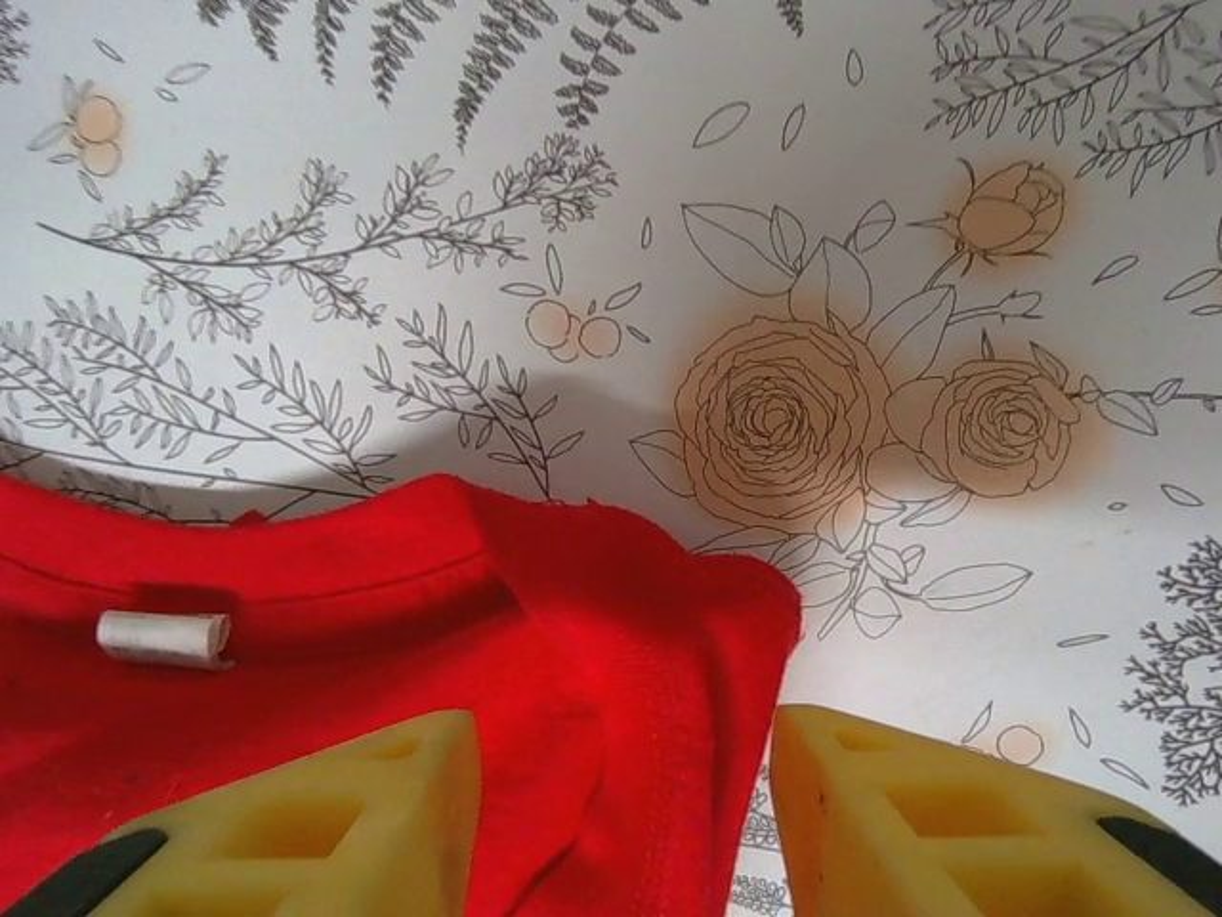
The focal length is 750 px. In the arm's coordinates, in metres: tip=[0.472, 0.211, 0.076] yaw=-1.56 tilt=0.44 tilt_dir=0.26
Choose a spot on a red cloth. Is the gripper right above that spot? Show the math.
Red cloth: pixel (613, 658)
Where the gripper would land: (645, 667)
Error right in the image ≈ -0.006 m
Error up in the image ≈ 0.001 m
Image right, in the arm's axes = (cos(yaw), sin(yaw)) = (cos(-1.56), sin(-1.56)) = (0.011, -1.000)
Image up, in the arm's axes = (-sin(yaw), cos(yaw)) = (1.000, 0.011)
Move = error right * image right + error up * image up = -0.006 * (0.011, -1.000) + 0.001 * (1.000, 0.011) = (0.001, 0.006) m
Goal = tip + move = (0.472, 0.211) + (0.001, 0.006) = (0.473, 0.217) m
Distance to move = sqrt(0.001^2 + 0.006^2) = 0.006 m
Lined up (within 0.02 m)? 0.006 < 0.02, so yes
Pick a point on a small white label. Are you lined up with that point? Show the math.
Small white label: pixel (188, 640)
Where the gripper would land: (645, 667)
Error right in the image ≈ -0.091 m
Error up in the image ≈ 0.000 m
Image right, in the arm's axes = (cos(yaw), sin(yaw)) = (cos(-1.56), sin(-1.56)) = (0.011, -1.000)
Image up, in the arm's axes = (-sin(yaw), cos(yaw)) = (1.000, 0.011)
Move = error right * image right + error up * image up = -0.091 * (0.011, -1.000) + 0.000 * (1.000, 0.011) = (-0.001, 0.091) m
Goal = tip + move = (0.472, 0.211) + (-0.001, 0.091) = (0.471, 0.302) m
Distance to move = sqrt((-0.001)^2 + 0.091^2) = 0.091 m
Lined up (within 0.02 m)? 0.091 >= 0.02, so no
